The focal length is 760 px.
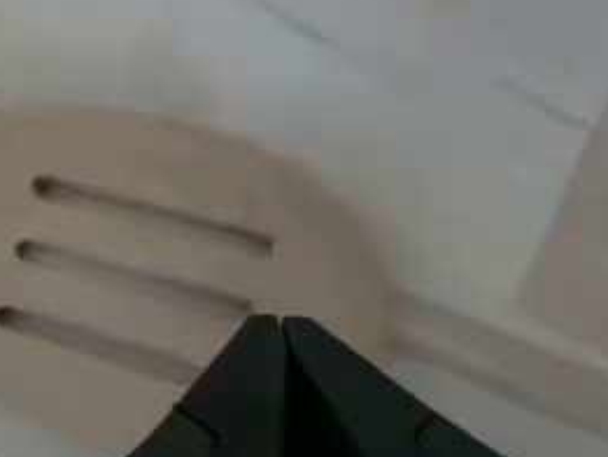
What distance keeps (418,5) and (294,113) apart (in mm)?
30

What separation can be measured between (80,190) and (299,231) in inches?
1.64

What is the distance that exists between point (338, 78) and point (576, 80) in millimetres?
42

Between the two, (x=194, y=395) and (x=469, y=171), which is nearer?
(x=194, y=395)

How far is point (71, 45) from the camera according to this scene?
0.141m

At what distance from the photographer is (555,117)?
0.461 feet

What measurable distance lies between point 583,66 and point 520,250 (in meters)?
0.035

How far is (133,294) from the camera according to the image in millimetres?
137

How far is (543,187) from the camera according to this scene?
13.9 centimetres

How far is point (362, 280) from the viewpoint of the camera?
0.138 metres

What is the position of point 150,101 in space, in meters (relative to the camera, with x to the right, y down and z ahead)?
(-0.029, -0.024, 0.140)

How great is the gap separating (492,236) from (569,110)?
26mm

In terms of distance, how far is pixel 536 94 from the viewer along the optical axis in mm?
141

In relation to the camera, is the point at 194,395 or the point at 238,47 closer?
the point at 194,395

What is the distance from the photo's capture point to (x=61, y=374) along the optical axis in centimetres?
13.7

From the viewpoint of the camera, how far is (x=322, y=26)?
0.464 ft

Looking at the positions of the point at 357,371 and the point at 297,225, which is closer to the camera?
the point at 357,371

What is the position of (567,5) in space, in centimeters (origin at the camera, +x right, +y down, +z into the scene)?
(4.7, -4.0, 14.2)

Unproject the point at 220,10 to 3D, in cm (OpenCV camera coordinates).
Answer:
(-1.6, -4.1, 14.2)

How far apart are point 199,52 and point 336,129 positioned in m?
0.030

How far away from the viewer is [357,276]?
0.138m
